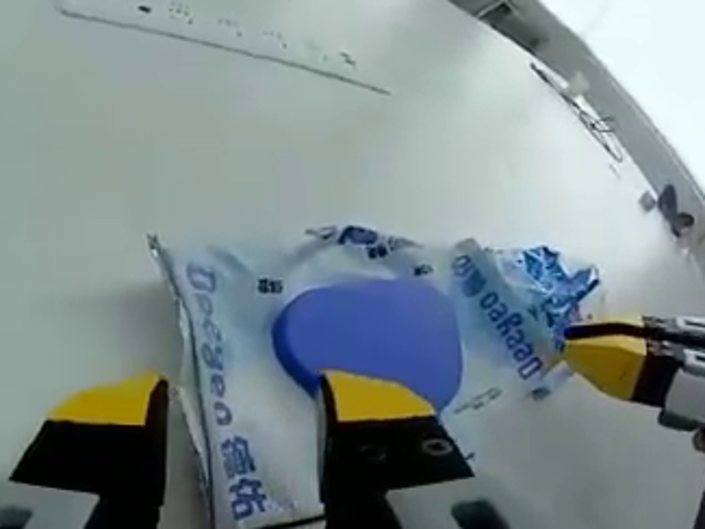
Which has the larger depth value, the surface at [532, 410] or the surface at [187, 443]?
surface at [532, 410]
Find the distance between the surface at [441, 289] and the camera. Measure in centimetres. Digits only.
26.7
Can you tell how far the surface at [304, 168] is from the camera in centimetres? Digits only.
26.6
